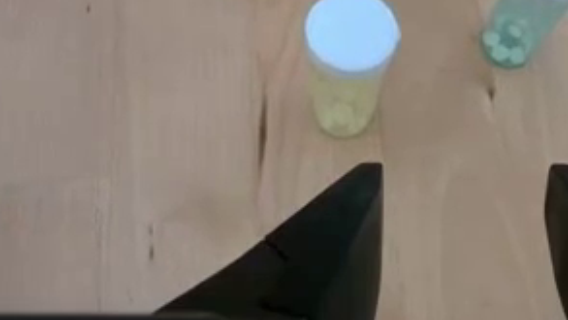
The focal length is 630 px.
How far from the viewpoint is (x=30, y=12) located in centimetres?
25.6

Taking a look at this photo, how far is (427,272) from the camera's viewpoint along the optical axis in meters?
0.222

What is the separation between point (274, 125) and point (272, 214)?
0.034 metres

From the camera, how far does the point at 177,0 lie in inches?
10.19

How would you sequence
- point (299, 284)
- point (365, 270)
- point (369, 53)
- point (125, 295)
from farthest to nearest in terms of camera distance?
1. point (125, 295)
2. point (369, 53)
3. point (365, 270)
4. point (299, 284)

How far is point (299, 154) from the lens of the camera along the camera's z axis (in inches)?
9.34

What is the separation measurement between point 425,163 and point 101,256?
0.116 m

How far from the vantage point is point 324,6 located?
184 mm

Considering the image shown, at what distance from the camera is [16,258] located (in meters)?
0.226

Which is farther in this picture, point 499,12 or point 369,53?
point 499,12

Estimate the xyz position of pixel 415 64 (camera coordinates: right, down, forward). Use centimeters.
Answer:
(5.4, -3.8, 24.9)

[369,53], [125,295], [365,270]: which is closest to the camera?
[365,270]

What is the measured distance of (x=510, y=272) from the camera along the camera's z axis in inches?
8.73

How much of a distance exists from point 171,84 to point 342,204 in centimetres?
16.8

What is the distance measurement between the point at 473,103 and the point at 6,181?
0.170m

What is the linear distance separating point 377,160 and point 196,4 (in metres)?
0.096

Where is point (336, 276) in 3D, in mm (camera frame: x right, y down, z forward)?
(6, 13, 75)

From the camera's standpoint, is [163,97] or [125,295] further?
[163,97]

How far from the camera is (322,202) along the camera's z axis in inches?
3.60

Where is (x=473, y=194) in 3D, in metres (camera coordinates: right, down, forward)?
(0.072, 0.014, 0.231)

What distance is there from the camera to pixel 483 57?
25.0 cm

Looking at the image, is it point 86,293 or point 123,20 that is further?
point 123,20

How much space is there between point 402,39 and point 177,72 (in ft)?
0.294
